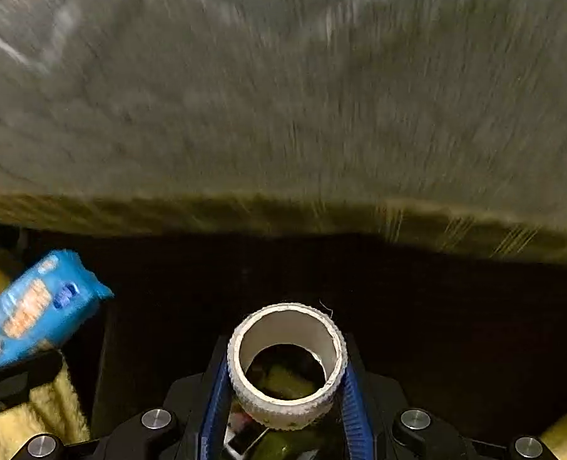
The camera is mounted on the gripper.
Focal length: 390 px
| the surface at column 206, row 158 z distance from camera (cm) | 14.3 |
| 3D distance between the surface at column 53, row 440 and the surface at column 28, row 277 (cm) | 12.2 |
| the surface at column 28, row 277 camera distance (cm) | 15.6 |
| the surface at column 564, row 316–the surface at column 462, row 162 distance (cm) | 26.1 |
| the surface at column 462, row 162/the surface at column 443, row 351 closer to camera | surface at column 462, row 162 |
| measured distance the surface at column 206, row 158 to the surface at column 443, row 351 (cm) | 24.6 |
| the surface at column 564, row 316 vs the surface at column 53, row 440 closest | surface at column 53, row 440 |
| measured depth of the surface at column 410, row 335 (cm) | 28.6 |
